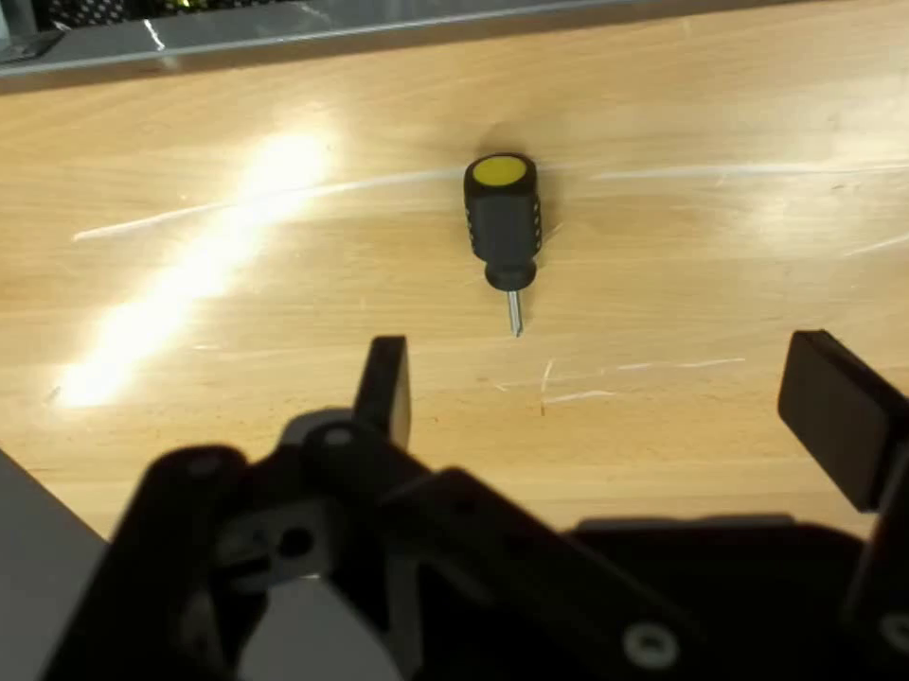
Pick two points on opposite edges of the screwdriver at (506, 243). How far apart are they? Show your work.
Physical size ≈ 2.9 cm
Opposite edges: (471, 247), (542, 240)
Apparent size = √((542 - 471)² + (247 - 240)²) = 71 px
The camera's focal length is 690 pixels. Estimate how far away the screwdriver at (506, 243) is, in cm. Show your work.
Distance from the camera = focal length × physical size / apparent size = 690 × 2.9 / 71 = 28.2 cm
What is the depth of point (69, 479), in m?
0.48
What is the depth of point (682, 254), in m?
0.31
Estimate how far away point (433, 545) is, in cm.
8.4
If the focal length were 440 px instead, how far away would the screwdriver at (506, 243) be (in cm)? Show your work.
Distance from the camera = focal length × physical size / apparent size = 440 × 2.9 / 71 = 18.0 cm
